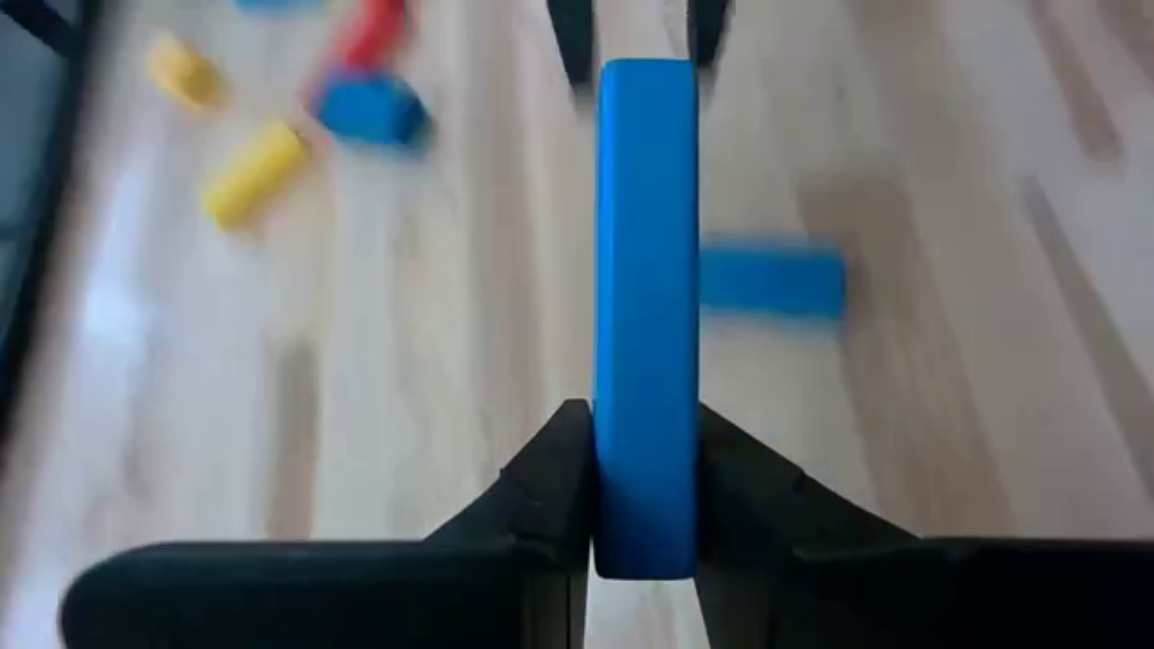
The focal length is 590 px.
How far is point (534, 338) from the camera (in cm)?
29.6
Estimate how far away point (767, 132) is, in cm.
29.8
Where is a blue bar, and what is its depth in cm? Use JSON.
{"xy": [644, 307], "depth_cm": 8.4}
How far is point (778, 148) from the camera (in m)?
0.293
